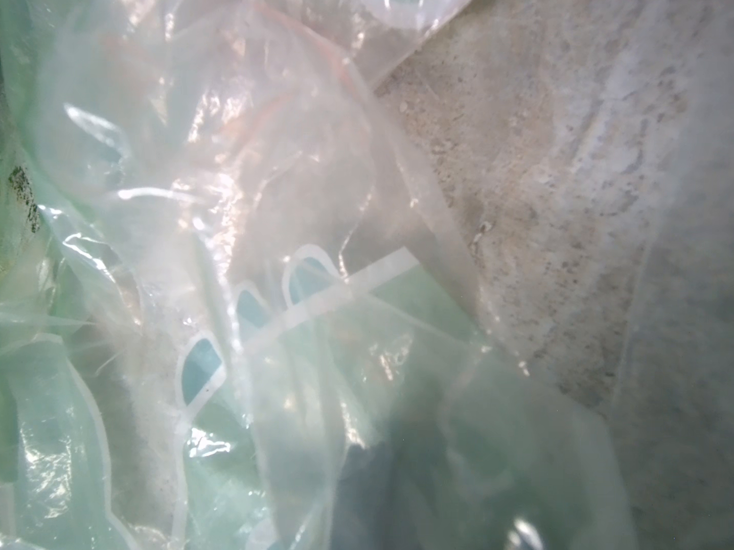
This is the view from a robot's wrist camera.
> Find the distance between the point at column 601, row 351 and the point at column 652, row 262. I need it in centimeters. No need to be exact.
2 centimeters
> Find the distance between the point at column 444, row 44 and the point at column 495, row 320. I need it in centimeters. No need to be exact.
7 centimeters
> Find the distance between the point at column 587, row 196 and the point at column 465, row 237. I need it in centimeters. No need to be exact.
3 centimeters
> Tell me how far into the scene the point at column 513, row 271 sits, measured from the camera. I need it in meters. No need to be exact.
0.09 meters
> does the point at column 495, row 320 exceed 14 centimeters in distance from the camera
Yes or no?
No
